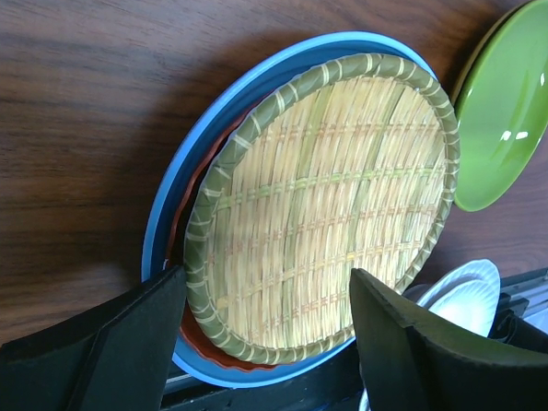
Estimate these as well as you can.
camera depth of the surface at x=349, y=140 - 0.177 metres
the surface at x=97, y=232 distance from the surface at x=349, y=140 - 0.122 metres
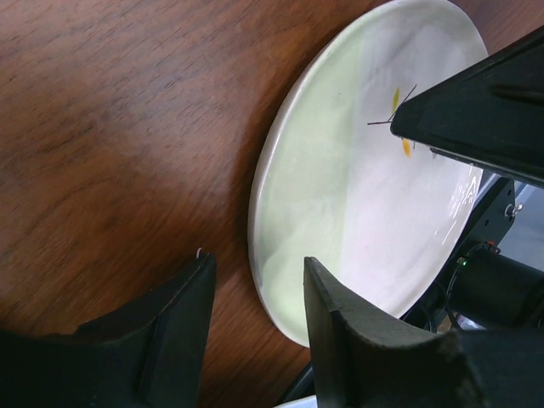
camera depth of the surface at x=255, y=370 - 0.197 metres
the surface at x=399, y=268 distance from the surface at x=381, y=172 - 0.088 metres
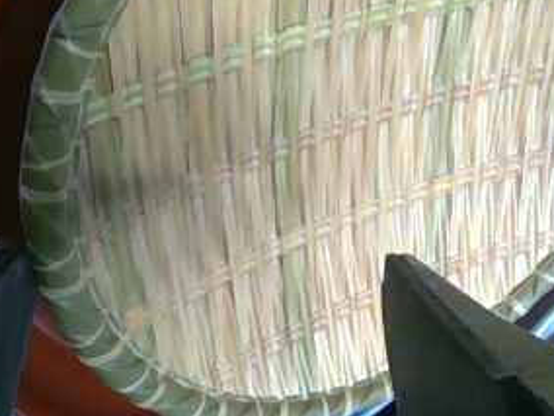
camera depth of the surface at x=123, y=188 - 0.148 metres
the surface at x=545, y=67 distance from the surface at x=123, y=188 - 0.114 metres
